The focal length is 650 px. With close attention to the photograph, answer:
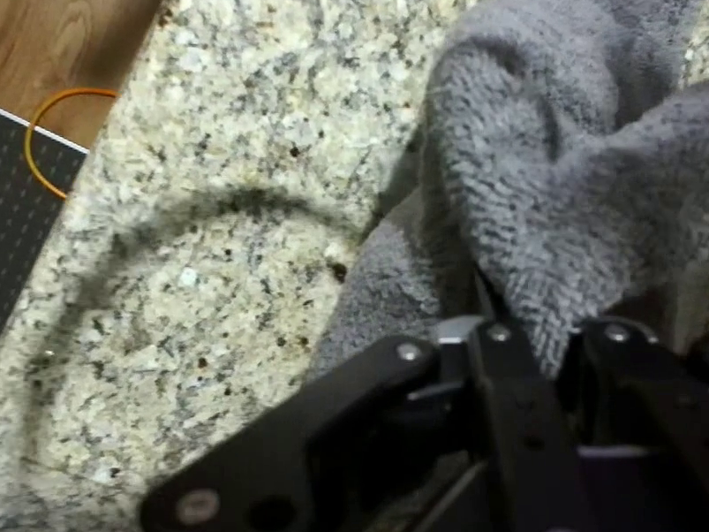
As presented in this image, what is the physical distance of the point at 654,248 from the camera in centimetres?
13.3

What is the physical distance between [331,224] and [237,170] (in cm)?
5.4

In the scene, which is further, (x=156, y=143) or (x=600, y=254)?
(x=156, y=143)

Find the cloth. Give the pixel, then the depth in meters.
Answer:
[536,186], 0.142 meters

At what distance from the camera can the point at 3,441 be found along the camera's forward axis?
1.139 feet

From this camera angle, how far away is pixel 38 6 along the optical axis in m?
1.084

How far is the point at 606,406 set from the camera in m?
0.118

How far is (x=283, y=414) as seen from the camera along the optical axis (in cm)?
10.5

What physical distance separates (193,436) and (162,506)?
0.287 meters

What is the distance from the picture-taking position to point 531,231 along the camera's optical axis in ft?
0.454

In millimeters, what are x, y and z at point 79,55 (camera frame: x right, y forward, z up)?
(-455, 1109, 351)

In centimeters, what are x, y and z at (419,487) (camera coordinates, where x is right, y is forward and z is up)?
(1.3, 12.5, -4.3)

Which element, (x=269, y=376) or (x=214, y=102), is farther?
(x=269, y=376)

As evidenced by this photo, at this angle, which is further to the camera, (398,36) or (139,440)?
(139,440)

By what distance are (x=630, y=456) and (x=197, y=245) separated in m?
0.270

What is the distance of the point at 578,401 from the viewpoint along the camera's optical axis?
13.3 centimetres

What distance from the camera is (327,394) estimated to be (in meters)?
0.109
